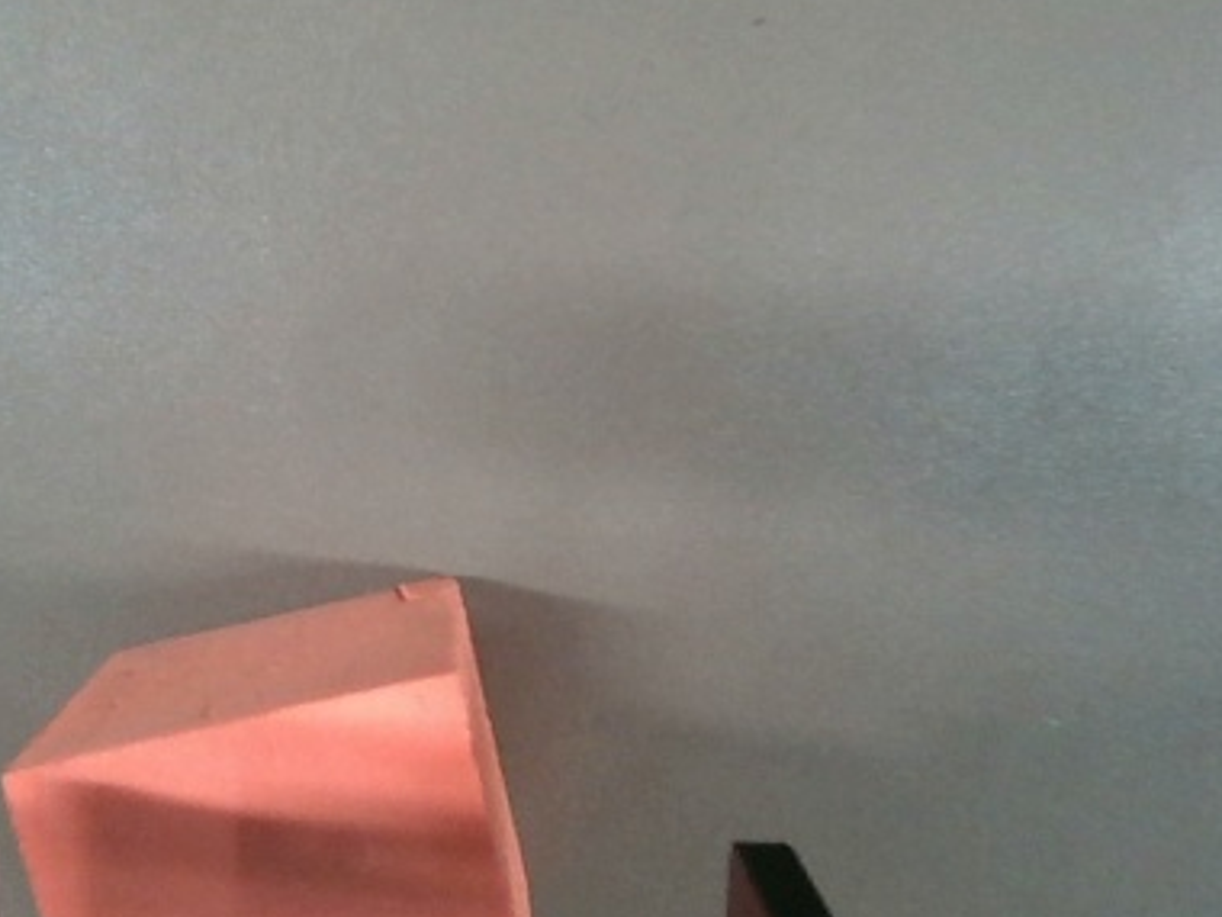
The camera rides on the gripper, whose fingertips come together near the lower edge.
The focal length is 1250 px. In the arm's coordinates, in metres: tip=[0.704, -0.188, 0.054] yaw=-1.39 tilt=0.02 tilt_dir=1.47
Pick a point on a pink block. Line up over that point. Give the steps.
Pink block: pixel (262, 815)
Spot straight below the gripper: (362, 906)
Error right in the image ≈ -0.013 m
Error up in the image ≈ 0.013 m
Image right, in the arm's axes = (cos(yaw), sin(yaw)) = (cos(-1.39), sin(-1.39)) = (0.180, -0.984)
Image up, in the arm's axes = (-sin(yaw), cos(yaw)) = (0.984, 0.180)
Move = error right × image right + error up × image up = -0.013 × (0.180, -0.984) + 0.013 × (0.984, 0.180) = (0.010, 0.015) m
Target = tip + move = (0.704, -0.188) + (0.010, 0.015) = (0.714, -0.173) m
Length of the move = √(0.010² + 0.015²) = 0.018 m
Lined up before moving (within 0.02 m)? 0.018 < 0.02, so yes
